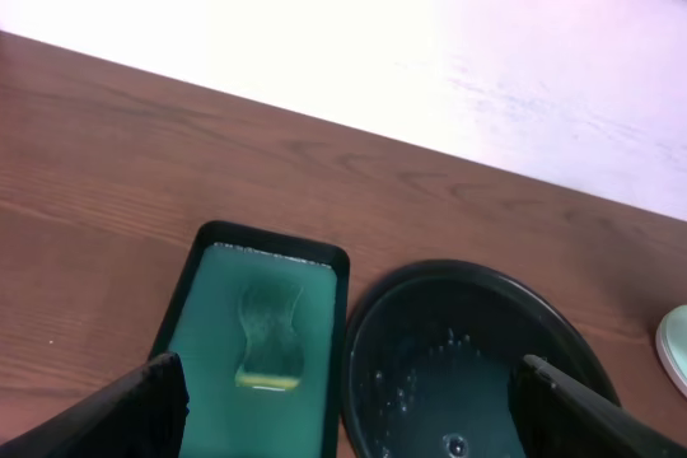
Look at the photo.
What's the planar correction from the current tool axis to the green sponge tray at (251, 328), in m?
0.109 m left and 0.230 m down
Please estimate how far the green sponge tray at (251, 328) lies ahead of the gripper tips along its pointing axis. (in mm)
approximately 294 mm
